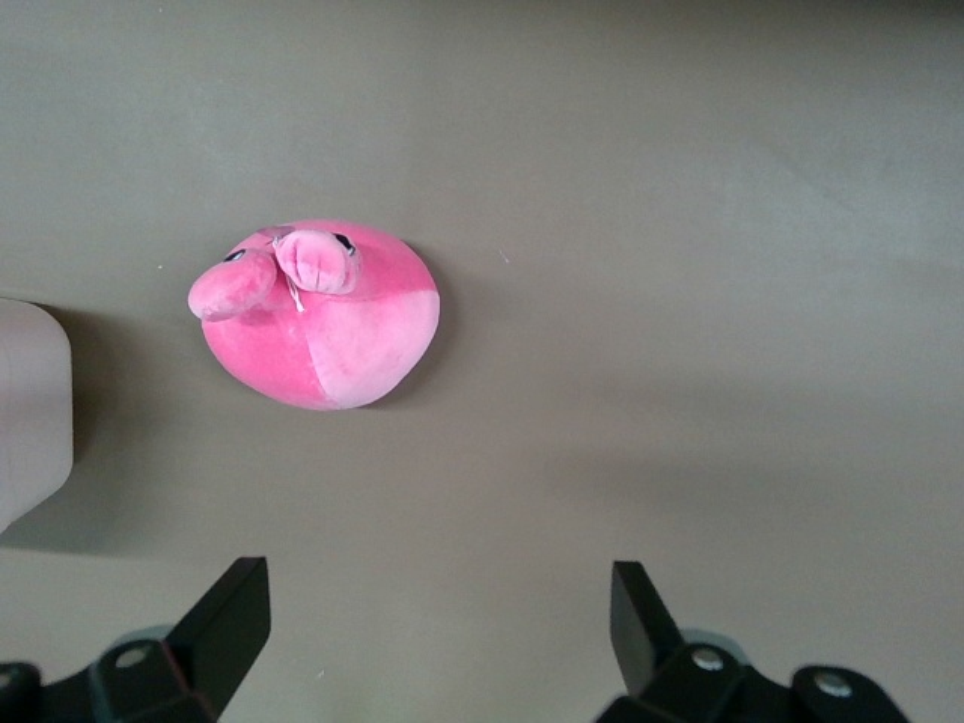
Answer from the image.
How much reach is still needed along the approach axis to get level with the toy @ <320, 309> in m? Digits only.
Answer: 0.255
Relative to where the hand is now, is the toy @ <320, 309> left or right?
Answer: left
How far above or below the gripper's pointing line does the toy @ <320, 309> sit in the in-hand camera in m? Digits only. Use signs: + is up.
Answer: 0.069
